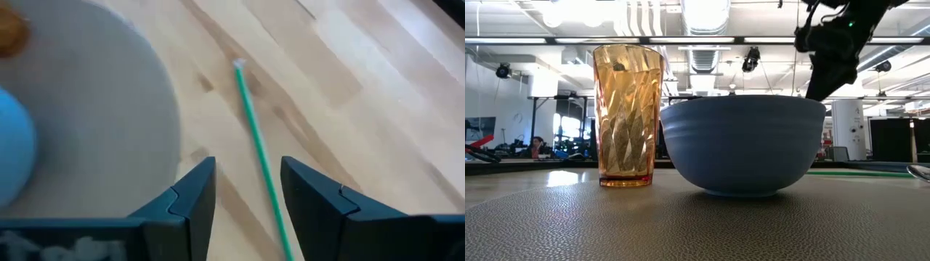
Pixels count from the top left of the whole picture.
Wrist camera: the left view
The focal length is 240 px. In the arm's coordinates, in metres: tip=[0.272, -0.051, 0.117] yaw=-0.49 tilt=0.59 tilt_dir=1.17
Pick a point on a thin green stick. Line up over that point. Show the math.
Thin green stick: at (261, 156)
Going straight down, the gripper lands at: (249, 178)
Offset right in the picture: about 0.013 m
Offset up in the picture: about 0.020 m
Picture right, in the arm's axes = (cos(yaw), sin(yaw)) = (cos(-0.49), sin(-0.49)) = (0.882, -0.471)
Picture up, in the arm's axes = (-sin(yaw), cos(yaw)) = (0.471, 0.882)
Move = offset right * picture right + offset up * picture up = 0.013 * (0.882, -0.471) + 0.020 * (0.471, 0.882) = (0.021, 0.012) m
New position = tip + move = (0.272, -0.051) + (0.021, 0.012) = (0.293, -0.039) m
Distance to move = sqrt(0.021^2 + 0.012^2) = 0.024 m
Lined up to begin with (within 0.02 m)? 0.024 >= 0.02, so no
